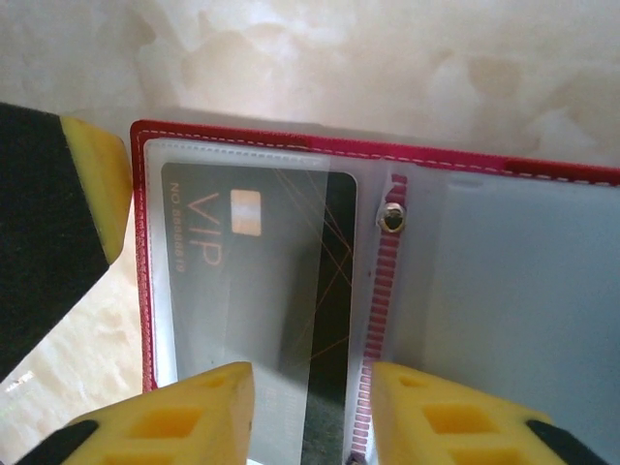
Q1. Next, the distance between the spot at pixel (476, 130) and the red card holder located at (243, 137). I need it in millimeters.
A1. Best guess: 55 mm.

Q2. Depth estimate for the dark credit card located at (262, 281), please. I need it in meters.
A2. Roughly 0.100 m from the viewpoint.

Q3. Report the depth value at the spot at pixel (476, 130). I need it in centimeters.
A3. The depth is 7.8 cm.

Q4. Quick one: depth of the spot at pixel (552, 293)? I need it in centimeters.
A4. Looks like 7.8 cm.

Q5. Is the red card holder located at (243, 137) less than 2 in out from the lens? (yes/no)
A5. no

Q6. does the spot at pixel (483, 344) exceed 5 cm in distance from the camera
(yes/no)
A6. yes

